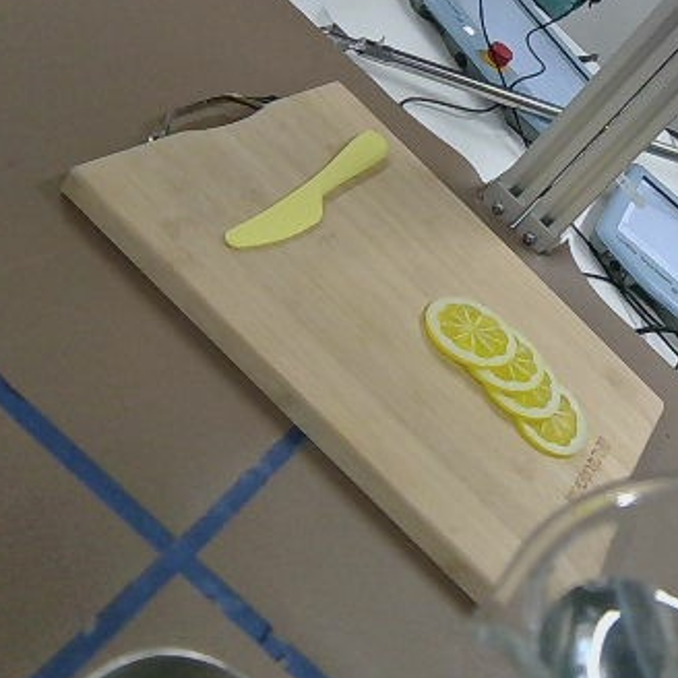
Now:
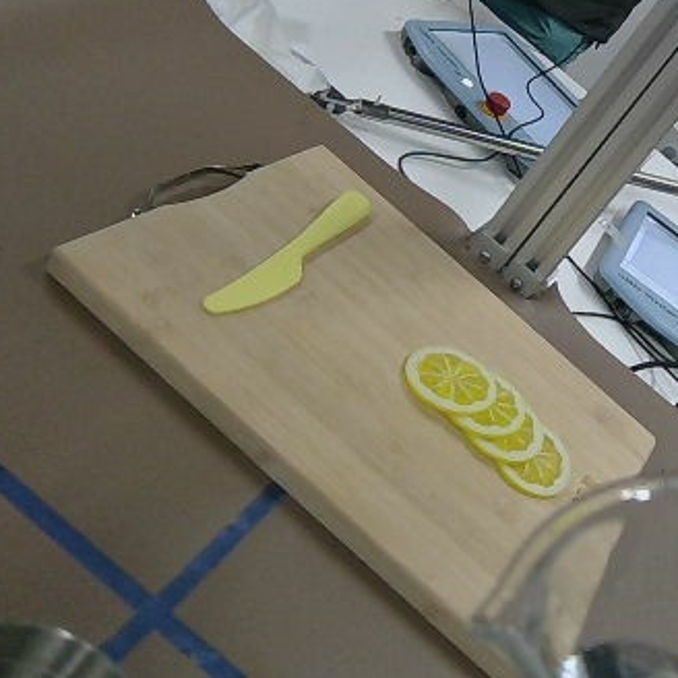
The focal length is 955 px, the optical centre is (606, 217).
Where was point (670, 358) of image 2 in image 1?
[663, 324]
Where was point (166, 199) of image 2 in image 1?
[183, 125]
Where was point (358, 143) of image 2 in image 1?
[372, 83]
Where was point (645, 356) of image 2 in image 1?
[641, 320]
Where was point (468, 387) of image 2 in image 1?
[488, 340]
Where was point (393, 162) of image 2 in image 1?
[400, 105]
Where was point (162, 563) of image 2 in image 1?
[185, 504]
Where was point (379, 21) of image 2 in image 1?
out of view
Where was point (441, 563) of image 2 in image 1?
[464, 518]
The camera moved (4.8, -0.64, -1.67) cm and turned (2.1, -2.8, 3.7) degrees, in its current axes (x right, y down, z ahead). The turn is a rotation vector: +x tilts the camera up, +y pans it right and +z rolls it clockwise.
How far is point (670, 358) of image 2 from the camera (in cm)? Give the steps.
Same point in image 1: (663, 324)
Lens distortion: small
With the camera's turn undone = (663, 324) rotated by (-2.1, 2.8, -3.7) degrees = (718, 355)
Disparity in x = 718 - 670 = 48 px
Pixels from centre = 718 - 606 = 112 px
Depth = (focal length * move right - pixels from centre * move ahead) / disparity = (955 * 4.8 - 112 * (-1.67)) / 48 = (4584 - (-187.04)) / 48 = 4771.04 / 48 = 99.4 cm
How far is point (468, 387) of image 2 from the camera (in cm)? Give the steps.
Same point in image 1: (488, 340)
Lens distortion: small
With the camera's turn undone = (488, 340) rotated by (-2.1, 2.8, -3.7) degrees = (544, 381)
Disparity in x = 544 - 468 = 76 px
Pixels from centre = 544 - 606 = -62 px
Depth = (focal length * move right - pixels from centre * move ahead) / disparity = (955 * 4.8 - (-62) * (-1.67)) / 76 = (4584 - 103.54) / 76 = 4480.46 / 76 = 59.0 cm
